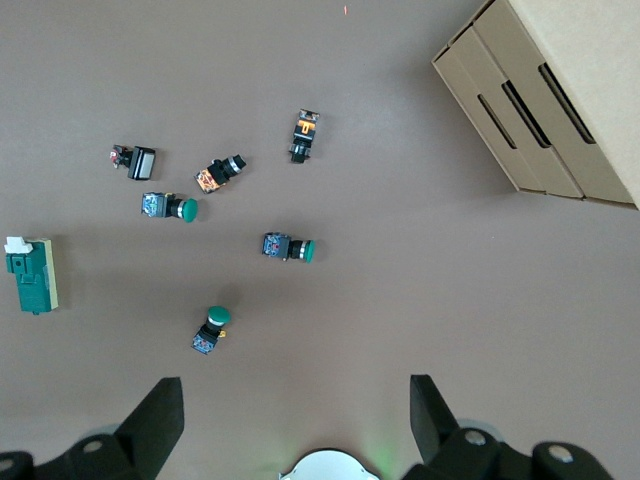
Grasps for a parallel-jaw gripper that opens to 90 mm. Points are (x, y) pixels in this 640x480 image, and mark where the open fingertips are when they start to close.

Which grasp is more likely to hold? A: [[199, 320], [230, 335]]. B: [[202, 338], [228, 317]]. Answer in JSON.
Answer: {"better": "A", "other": "too_narrow"}

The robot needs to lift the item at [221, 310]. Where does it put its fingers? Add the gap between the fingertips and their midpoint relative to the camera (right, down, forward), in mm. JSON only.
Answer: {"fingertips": [[199, 319], [230, 336]], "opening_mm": 61, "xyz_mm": [-183, 148, 660]}

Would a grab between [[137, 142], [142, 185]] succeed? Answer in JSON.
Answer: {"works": true}

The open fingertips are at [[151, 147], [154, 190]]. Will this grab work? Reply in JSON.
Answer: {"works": false, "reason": "slips"}

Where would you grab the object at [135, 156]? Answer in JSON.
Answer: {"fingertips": [[132, 141], [136, 185]]}

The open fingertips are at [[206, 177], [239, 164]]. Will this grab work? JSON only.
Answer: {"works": false, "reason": "too_narrow"}

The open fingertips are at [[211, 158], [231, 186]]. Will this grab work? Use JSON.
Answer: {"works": true}

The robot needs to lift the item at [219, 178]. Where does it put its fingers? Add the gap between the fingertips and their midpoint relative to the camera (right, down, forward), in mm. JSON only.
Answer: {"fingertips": [[212, 156], [233, 185]], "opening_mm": 56, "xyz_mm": [-156, -111, 607]}

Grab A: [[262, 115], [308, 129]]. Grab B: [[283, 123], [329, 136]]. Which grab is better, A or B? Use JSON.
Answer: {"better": "B", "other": "finger_hits_object"}

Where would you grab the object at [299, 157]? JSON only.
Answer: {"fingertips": [[288, 134], [320, 141]]}

